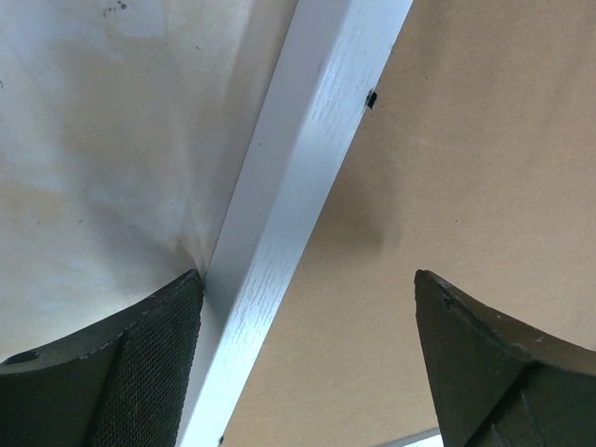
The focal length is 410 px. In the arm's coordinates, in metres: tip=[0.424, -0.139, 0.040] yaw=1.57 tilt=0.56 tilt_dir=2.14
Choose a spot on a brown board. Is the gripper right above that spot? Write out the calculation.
Brown board: pixel (519, 143)
Going straight down, the gripper lands at: (298, 266)
Offset right in the picture ≈ 0.108 m
Offset up in the picture ≈ 0.031 m
Picture right, in the arm's axes = (cos(yaw), sin(yaw)) = (cos(1.57), sin(1.57)) = (0.001, 1.000)
Picture up, in the arm's axes = (-sin(yaw), cos(yaw)) = (-1.000, 0.001)
Move = offset right × picture right + offset up × picture up = 0.108 × (0.001, 1.000) + 0.031 × (-1.000, 0.001) = (-0.031, 0.108) m
New position = tip + move = (0.424, -0.139) + (-0.031, 0.108) = (0.393, -0.031) m
Distance to move = √((-0.031)² + 0.108²) = 0.112 m
Lined up (within 0.02 m)? 0.112 ≥ 0.02, so no
